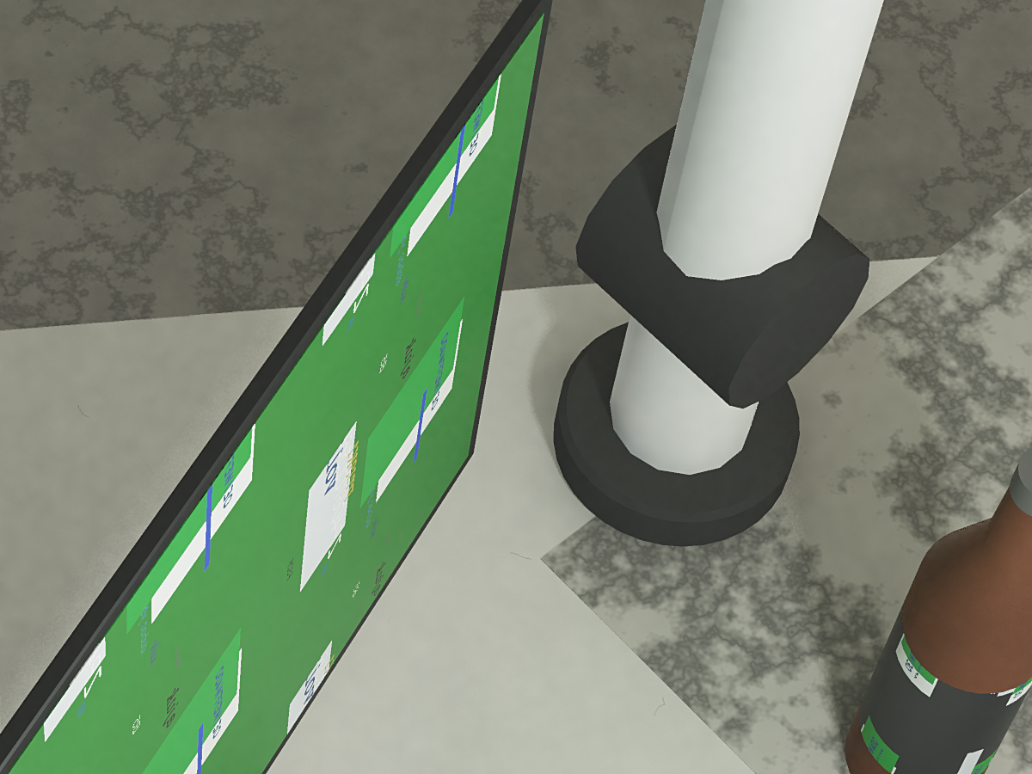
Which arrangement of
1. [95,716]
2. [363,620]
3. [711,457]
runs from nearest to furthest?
[95,716] < [363,620] < [711,457]

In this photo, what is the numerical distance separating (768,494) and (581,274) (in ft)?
3.871

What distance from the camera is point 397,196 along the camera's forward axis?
121.2 cm

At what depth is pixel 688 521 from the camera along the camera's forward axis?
171.1 cm

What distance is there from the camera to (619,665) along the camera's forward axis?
1694 mm

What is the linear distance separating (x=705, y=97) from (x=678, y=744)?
39.0cm

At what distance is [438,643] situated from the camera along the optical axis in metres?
1.690

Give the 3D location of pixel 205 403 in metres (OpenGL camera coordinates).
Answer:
(-0.177, -0.010, -1.758)

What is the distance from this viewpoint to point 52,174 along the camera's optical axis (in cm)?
289.2

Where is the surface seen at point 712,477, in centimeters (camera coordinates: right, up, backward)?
(11.0, -5.1, -172.4)

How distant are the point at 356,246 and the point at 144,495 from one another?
0.556 m

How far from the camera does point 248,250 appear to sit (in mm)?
2868

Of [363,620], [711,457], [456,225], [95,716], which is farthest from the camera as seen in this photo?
[711,457]

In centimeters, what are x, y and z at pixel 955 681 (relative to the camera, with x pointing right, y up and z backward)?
(21.8, -14.7, -153.1)

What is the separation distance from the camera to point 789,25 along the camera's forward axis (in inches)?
54.85

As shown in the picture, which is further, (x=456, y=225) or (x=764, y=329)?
(x=764, y=329)

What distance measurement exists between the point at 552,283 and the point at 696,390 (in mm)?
1237

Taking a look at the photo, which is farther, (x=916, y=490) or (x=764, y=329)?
(x=916, y=490)

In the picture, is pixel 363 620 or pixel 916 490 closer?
pixel 363 620

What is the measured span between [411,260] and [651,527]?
0.485 m

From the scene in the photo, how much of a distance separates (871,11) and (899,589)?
0.441 metres

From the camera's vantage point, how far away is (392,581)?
5.603 ft

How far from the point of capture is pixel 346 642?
1.512 m
